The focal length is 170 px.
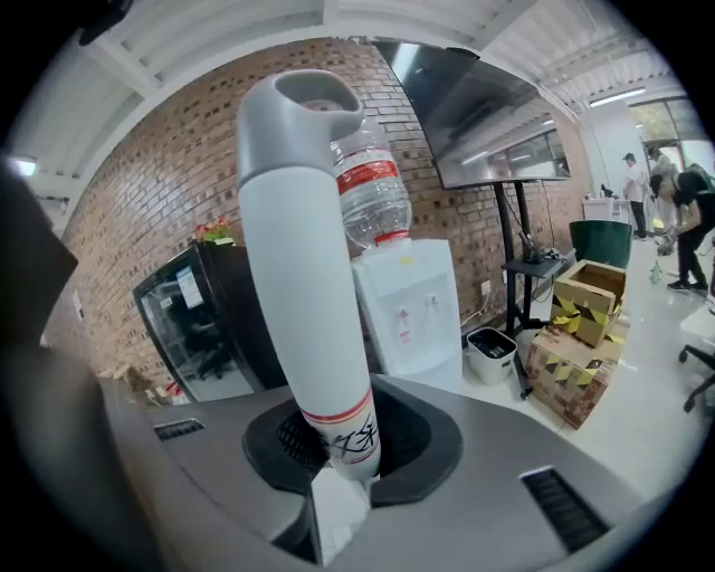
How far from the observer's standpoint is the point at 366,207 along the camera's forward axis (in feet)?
1.756

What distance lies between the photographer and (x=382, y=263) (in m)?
0.514

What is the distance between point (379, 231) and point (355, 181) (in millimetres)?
186

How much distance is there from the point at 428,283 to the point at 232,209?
1.071 meters

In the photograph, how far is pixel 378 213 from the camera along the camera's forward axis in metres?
0.539

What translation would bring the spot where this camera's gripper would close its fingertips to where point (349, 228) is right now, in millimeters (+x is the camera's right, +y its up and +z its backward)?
(-22, 271, -519)

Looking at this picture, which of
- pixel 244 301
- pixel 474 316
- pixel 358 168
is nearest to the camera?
pixel 358 168

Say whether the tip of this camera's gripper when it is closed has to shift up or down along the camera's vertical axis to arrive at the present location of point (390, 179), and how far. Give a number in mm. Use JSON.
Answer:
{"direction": "up", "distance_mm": 410}

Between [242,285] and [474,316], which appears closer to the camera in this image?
[242,285]

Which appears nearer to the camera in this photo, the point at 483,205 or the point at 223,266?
the point at 223,266

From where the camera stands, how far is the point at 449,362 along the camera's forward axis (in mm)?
638

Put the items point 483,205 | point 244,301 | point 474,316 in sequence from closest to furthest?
point 244,301 → point 483,205 → point 474,316

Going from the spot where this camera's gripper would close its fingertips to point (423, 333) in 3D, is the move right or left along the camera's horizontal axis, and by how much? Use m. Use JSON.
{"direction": "right", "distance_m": 0.251}

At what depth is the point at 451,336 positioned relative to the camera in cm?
60.6

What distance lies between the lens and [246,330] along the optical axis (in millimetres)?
550

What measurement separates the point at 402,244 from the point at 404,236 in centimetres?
2.9

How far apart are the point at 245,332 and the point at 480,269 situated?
1504 millimetres

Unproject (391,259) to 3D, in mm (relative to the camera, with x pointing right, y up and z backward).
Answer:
(108, 80, -513)

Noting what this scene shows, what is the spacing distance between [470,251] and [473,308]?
1.463ft

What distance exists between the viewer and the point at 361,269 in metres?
0.518

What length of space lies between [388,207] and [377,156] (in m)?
0.177

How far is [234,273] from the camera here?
1.902 feet

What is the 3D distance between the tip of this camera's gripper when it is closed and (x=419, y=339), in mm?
549

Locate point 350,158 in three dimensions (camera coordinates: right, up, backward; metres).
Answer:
(-0.021, 0.425, -0.487)

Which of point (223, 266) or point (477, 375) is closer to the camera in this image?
point (223, 266)

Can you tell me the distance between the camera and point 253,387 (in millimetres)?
502

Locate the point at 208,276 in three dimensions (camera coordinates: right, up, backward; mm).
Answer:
(-458, 28, -426)
